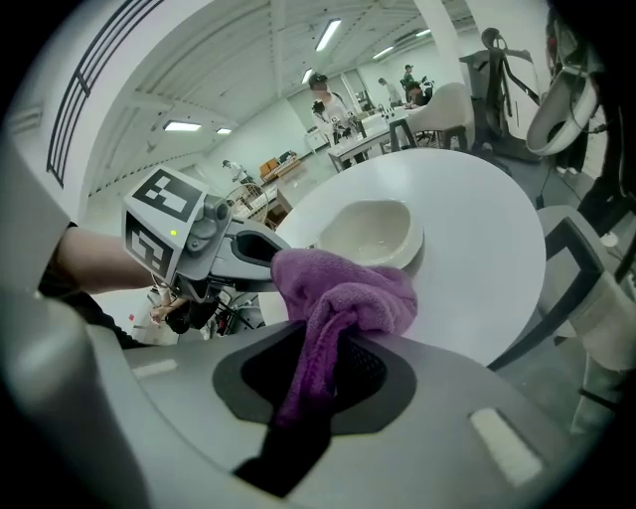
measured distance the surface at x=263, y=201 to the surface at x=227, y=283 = 1.479 m.
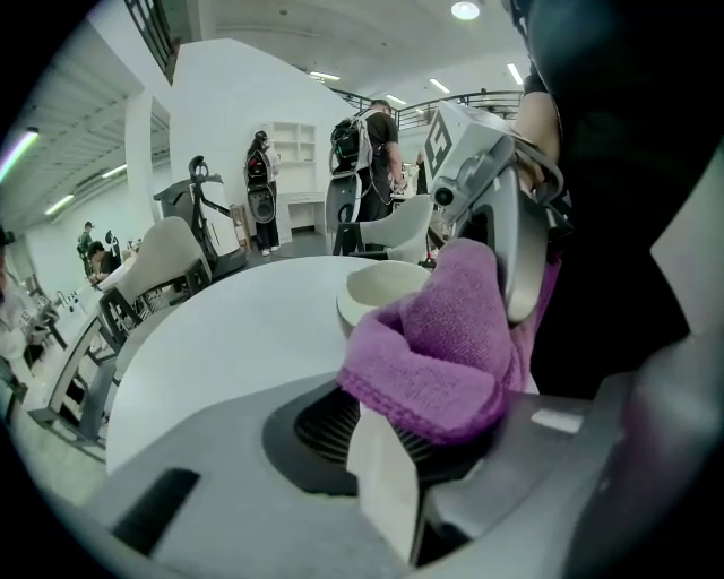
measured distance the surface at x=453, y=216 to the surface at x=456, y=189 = 0.029 m.
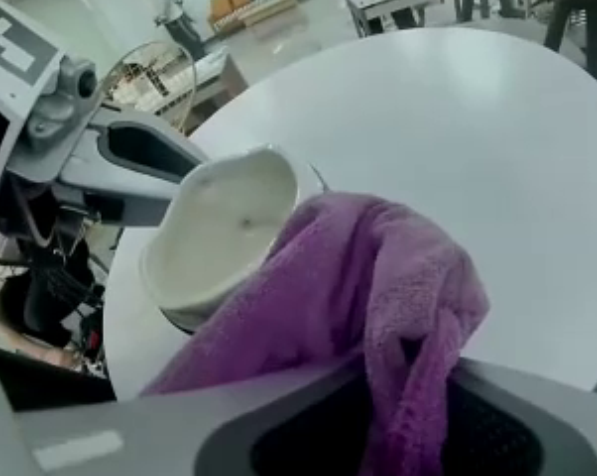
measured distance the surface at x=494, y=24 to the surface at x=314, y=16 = 3.708 m.
